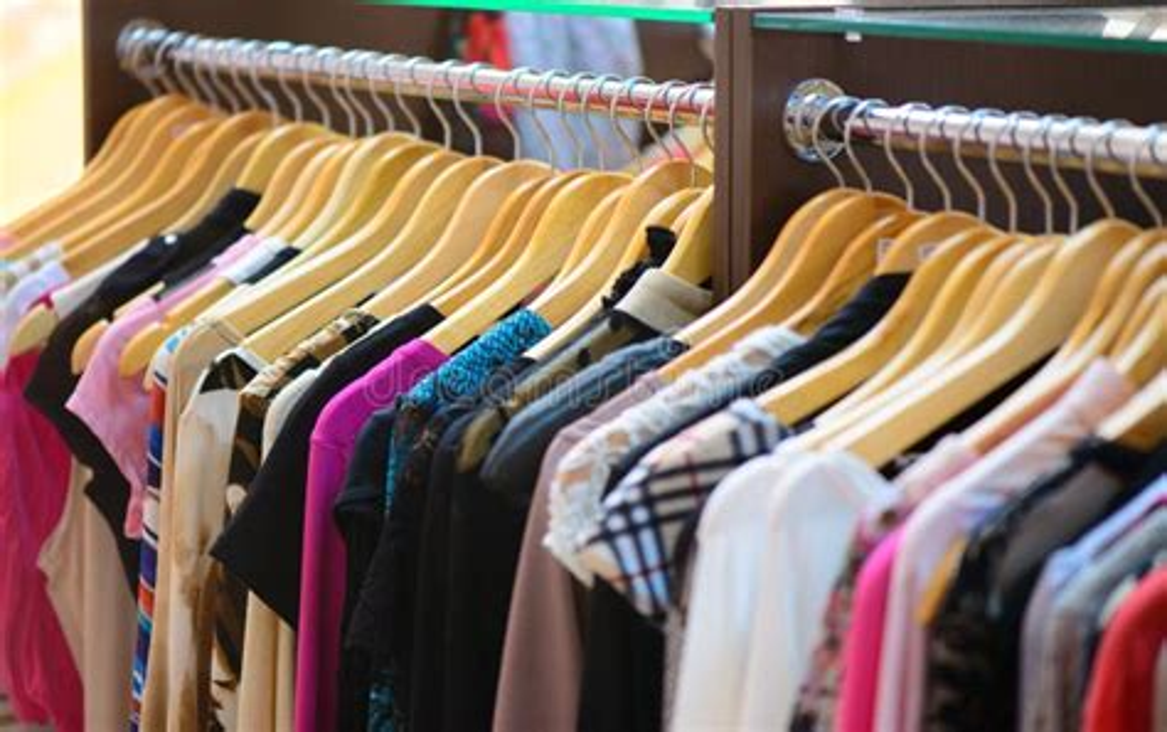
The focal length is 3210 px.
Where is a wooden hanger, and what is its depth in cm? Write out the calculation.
Position in the image: (308, 269)
Edges: (119, 361), (456, 158)
Size in pixels = sqrt((456 - 119)^2 + (361 - 158)^2) = 393 px
Real size ≈ 25.0 cm
Distance = focal length * real size / size in pixels = 3210 * 25.0 / 393 = 204.2 cm
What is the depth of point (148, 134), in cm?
239.6
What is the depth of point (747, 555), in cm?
152.4
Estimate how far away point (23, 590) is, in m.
2.214
